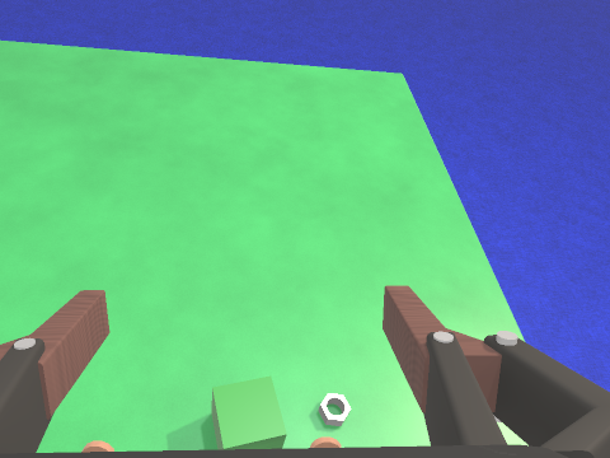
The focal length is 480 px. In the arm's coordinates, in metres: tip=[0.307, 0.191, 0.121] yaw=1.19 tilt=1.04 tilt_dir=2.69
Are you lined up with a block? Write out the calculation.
Block: pixel (248, 415)
Where the gripper would land, going straight down: (234, 405)
Gap right in the picture: about 0.006 m
Gap up in the picture: about -0.004 m
Picture right, in the arm's axes = (cos(yaw), sin(yaw)) = (cos(1.19), sin(1.19)) = (0.372, 0.928)
Picture up, in the arm's axes = (-sin(yaw), cos(yaw)) = (-0.928, 0.372)
Move = gap right * picture right + gap up * picture up = 0.006 * (0.372, 0.928) + (-0.004) * (-0.928, 0.372) = (0.006, 0.004) m
Goal = tip + move = (0.307, 0.191) + (0.006, 0.004) = (0.313, 0.195) m
Distance to move = sqrt(0.006^2 + 0.004^2) = 0.007 m
Lined up (within 0.02 m)? 0.007 < 0.02, so yes
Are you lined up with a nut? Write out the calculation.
Nut: pixel (337, 401)
Where the gripper would land, going straight down: (234, 405)
Gap right in the picture: about 0.050 m
Gap up in the picture: about 0.013 m
Picture right, in the arm's axes = (cos(yaw), sin(yaw)) = (cos(1.19), sin(1.19)) = (0.372, 0.928)
Picture up, in the arm's axes = (-sin(yaw), cos(yaw)) = (-0.928, 0.372)
Move = gap right * picture right + gap up * picture up = 0.050 * (0.372, 0.928) + 0.013 * (-0.928, 0.372) = (0.007, 0.051) m
Goal = tip + move = (0.307, 0.191) + (0.007, 0.051) = (0.314, 0.242) m
Distance to move = sqrt(0.007^2 + 0.051^2) = 0.051 m
Lined up (within 0.02 m)? 0.051 >= 0.02, so no
